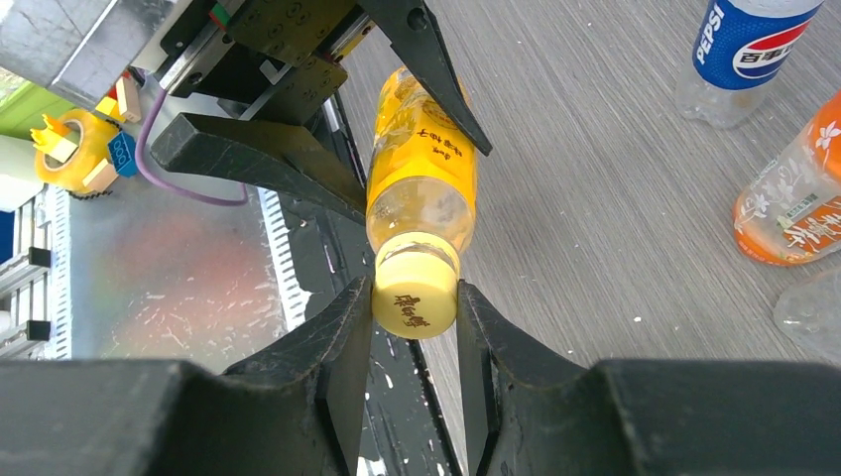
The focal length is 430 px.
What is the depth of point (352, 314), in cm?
10.6
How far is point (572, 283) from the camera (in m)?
0.385
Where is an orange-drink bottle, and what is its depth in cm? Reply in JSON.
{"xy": [786, 208], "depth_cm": 27.3}
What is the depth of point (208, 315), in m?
0.512
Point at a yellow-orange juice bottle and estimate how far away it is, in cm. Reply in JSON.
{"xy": [424, 174], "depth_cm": 17.3}
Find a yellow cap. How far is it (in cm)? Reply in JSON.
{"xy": [416, 280], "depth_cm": 13.4}
